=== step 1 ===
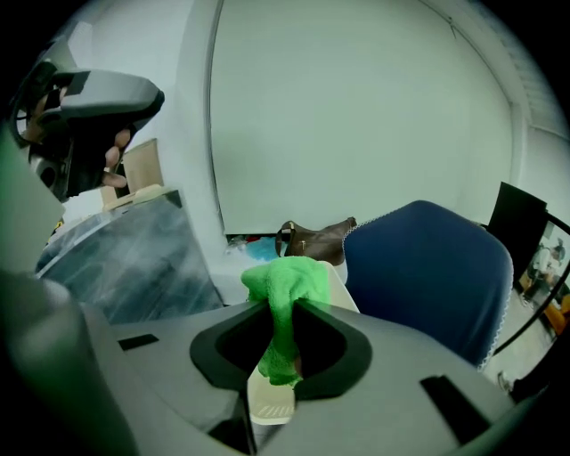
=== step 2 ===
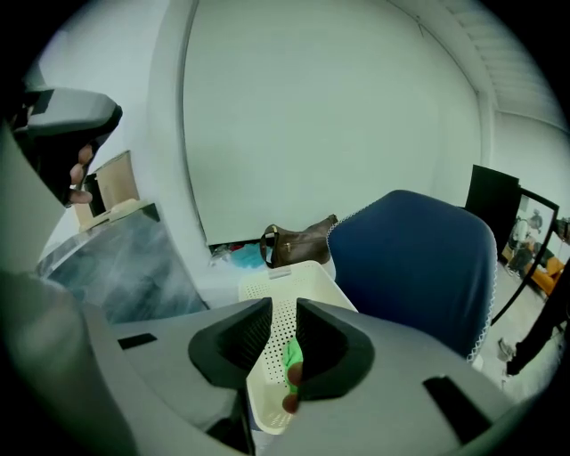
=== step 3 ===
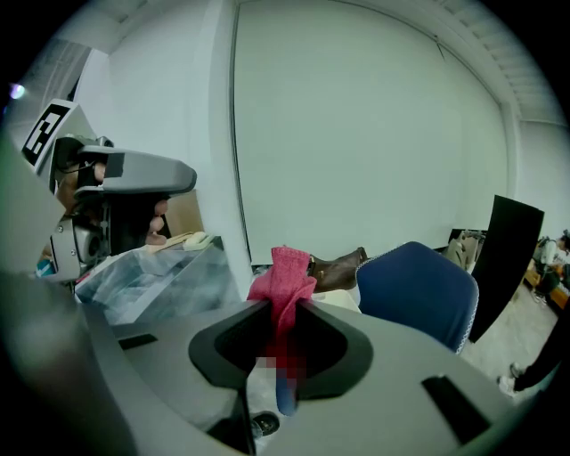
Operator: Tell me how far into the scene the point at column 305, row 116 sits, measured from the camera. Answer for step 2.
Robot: Approximately 47.6 cm.
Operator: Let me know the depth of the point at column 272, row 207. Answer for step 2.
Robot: Maybe 63.4 cm.
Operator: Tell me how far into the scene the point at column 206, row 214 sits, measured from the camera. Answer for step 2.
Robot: 59.1 cm from the camera.
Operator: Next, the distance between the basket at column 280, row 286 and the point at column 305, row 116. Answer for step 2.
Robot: The distance is about 68.7 cm.
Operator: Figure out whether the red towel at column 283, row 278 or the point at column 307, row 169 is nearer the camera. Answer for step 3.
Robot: The red towel at column 283, row 278 is closer.
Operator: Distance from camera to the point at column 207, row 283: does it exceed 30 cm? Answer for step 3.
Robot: Yes
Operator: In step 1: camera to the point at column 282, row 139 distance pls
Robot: The camera is 50.1 cm from the point at column 282, row 139.
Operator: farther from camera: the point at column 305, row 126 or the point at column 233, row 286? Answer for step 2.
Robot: The more distant is the point at column 233, row 286.
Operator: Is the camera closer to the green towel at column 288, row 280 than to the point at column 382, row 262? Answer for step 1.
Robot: Yes
